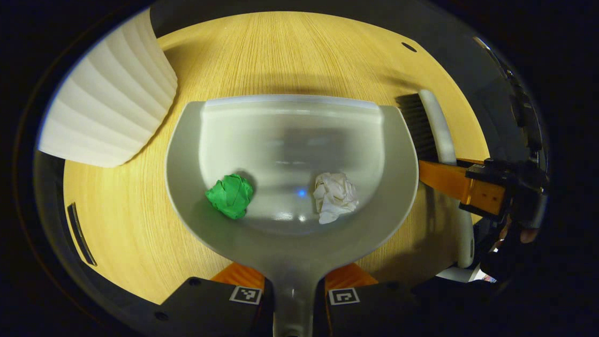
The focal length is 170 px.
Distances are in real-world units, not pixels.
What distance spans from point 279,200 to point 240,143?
68 mm

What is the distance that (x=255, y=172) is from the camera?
0.145 meters

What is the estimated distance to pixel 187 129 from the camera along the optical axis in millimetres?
124

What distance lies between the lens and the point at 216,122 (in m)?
0.143

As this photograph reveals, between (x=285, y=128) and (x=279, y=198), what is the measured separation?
0.071m

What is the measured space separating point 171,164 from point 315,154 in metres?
0.122

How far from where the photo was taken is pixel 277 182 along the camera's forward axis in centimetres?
14.6

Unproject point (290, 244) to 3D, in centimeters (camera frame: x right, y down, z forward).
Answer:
(-0.6, 6.5, 11.6)

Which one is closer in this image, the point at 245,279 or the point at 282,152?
the point at 245,279

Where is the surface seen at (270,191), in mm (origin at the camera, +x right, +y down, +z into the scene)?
(-25, 23, 144)

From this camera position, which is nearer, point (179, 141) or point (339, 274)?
point (339, 274)

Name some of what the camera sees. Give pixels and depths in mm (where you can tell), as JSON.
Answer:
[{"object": "green paper ball", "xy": [229, 195], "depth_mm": 121}, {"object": "white ribbed garbage bin", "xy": [111, 106]}, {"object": "pale grey dustpan", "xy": [399, 162]}, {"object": "broom", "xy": [434, 127]}, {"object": "white paper ball", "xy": [334, 196], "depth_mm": 132}, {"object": "wooden desktop", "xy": [271, 50]}]

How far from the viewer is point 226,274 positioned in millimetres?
76

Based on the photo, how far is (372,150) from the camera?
0.151 metres

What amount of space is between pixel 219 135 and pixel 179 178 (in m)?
0.059

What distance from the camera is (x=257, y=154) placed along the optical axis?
0.147 meters

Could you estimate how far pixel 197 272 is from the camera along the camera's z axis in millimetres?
136
